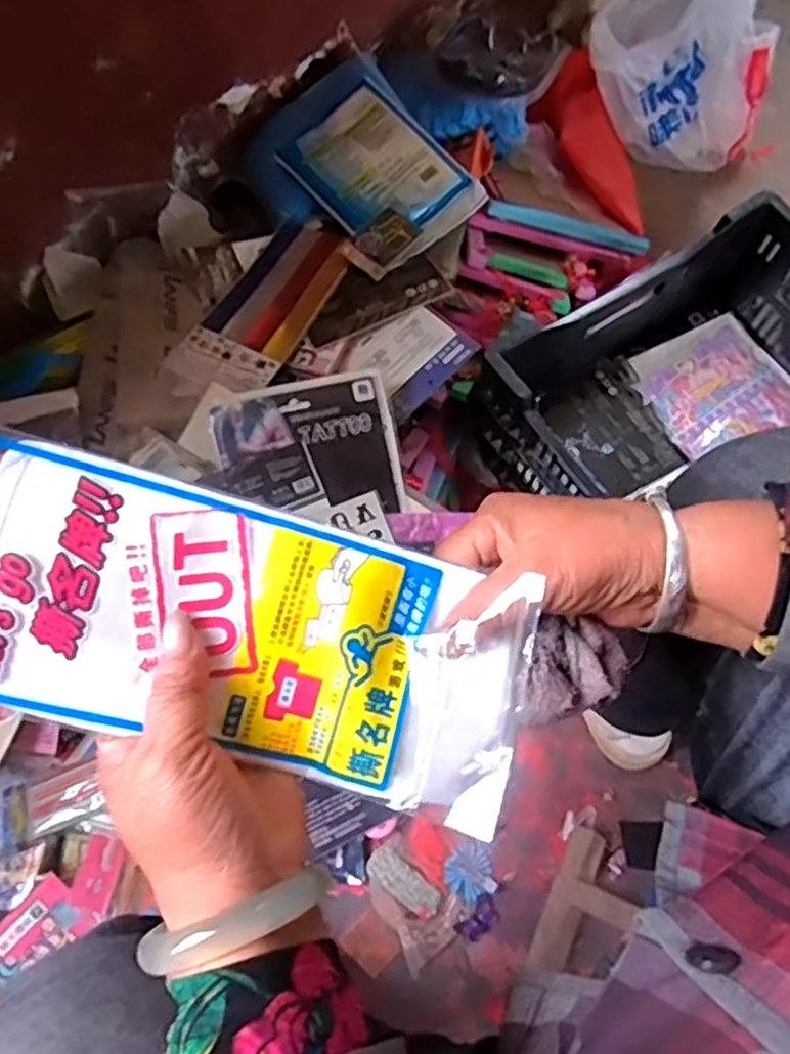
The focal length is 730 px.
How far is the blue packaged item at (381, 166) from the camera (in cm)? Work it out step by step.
Opposite edges: (327, 114), (435, 243)
True size ≈ 19.2 cm
Size in pixels = sqrt((435 - 327)^2 + (243 - 114)^2) = 168 px
Depth = focal length * true size / size in pixels = 730 * 19.2 / 168 = 83.4 cm
